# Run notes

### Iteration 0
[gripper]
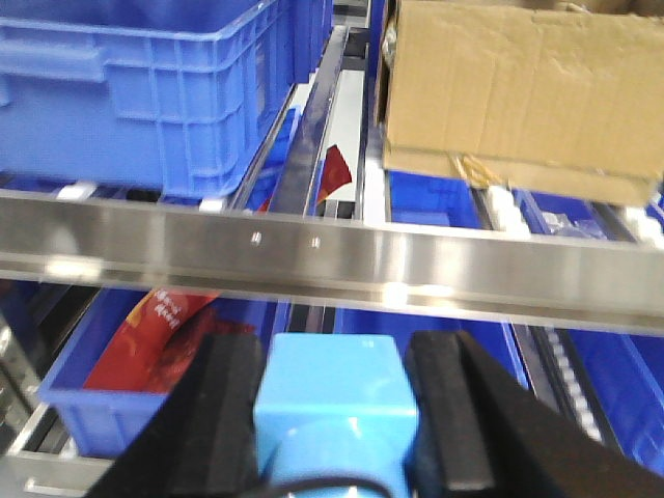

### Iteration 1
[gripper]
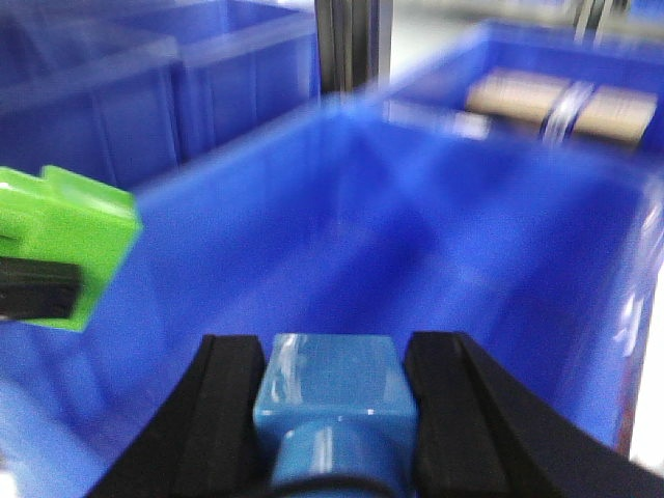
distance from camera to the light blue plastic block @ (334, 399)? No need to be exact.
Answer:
around 94 millimetres
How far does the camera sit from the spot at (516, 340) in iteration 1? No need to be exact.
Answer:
around 492 millimetres
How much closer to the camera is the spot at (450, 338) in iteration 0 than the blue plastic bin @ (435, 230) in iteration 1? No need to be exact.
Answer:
457 millimetres
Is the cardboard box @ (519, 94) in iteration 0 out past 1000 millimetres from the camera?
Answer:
nope
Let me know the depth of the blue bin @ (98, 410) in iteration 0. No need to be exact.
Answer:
around 828 millimetres
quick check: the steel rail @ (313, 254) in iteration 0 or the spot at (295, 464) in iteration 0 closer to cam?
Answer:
the spot at (295, 464) in iteration 0
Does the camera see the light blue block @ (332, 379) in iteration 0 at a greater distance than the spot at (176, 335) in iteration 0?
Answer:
nope
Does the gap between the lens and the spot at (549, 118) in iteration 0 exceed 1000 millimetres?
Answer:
nope
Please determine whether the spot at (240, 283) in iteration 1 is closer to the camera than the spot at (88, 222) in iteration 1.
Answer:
nope
